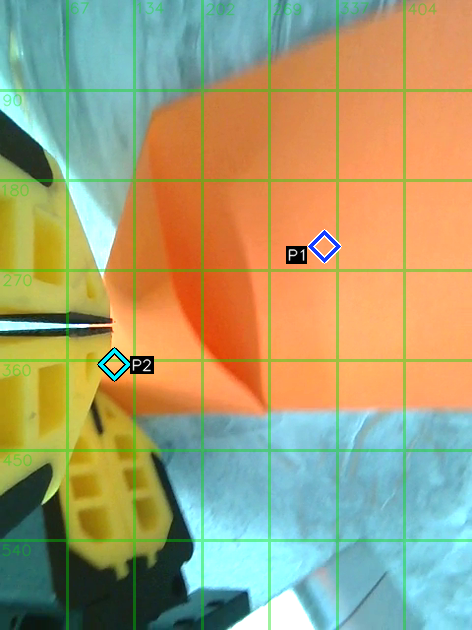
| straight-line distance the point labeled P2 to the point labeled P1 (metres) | 0.080 |
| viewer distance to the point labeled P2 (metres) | 0.131 |
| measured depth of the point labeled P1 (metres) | 0.092 |
